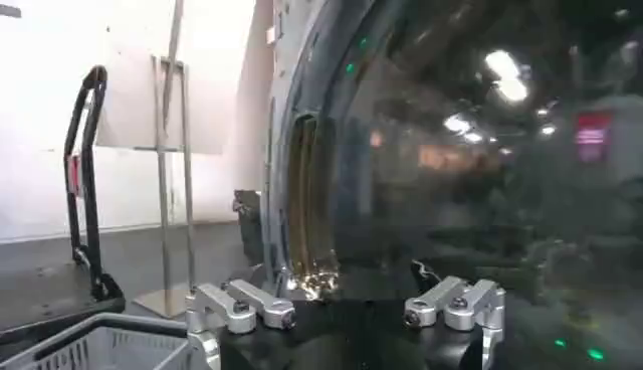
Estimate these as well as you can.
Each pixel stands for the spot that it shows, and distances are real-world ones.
Q: Length of the straight line joining pixel 136,36 and pixel 129,103?
A: About 24.9 centimeters
Q: Check whether pixel 99,316 lies at a greater depth than pixel 129,103.
A: No
Q: So is pixel 60,323 further from the camera than 37 centimeters, would you say?
A: Yes
Q: Tell me the distance from the camera to pixel 136,36.
A: About 124.6 centimeters
Q: Given 60 centimeters, is pixel 22,311 nearer the camera than that?
A: No
Q: So how far away from us is pixel 77,293 in this picture?
A: About 104.7 centimeters
Q: What depth would a depth sensor at the camera report for pixel 131,85?
A: About 127.9 centimeters
